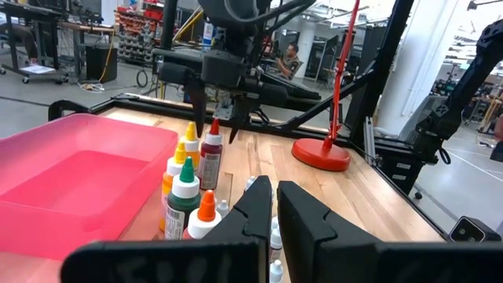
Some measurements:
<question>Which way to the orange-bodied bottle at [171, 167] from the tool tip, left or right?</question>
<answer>left</answer>
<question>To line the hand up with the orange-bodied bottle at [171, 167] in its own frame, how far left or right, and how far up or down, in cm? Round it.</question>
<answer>left 10cm / down 7cm</answer>
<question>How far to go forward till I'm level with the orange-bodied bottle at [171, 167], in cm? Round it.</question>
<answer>16cm</answer>
